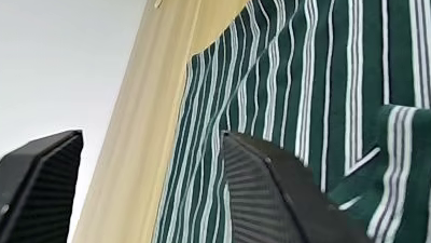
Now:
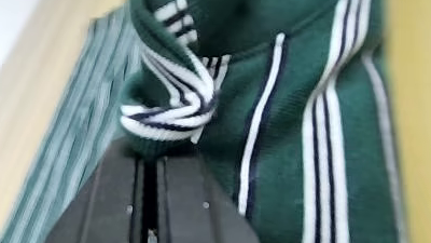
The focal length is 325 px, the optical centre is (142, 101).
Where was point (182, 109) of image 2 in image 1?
moved
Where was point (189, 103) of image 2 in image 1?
moved
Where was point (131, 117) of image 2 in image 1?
moved
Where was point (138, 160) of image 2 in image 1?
on the gripper
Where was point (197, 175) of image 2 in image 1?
on the gripper
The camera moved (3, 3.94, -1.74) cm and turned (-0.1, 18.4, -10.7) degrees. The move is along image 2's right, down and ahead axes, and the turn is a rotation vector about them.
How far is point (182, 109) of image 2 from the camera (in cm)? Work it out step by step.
Match in image 1: it moved, so can't triangulate
Depth by eye: about 7.6 cm
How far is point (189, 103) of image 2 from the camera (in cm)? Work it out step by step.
Match in image 1: it moved, so can't triangulate
Depth by eye: about 7.8 cm
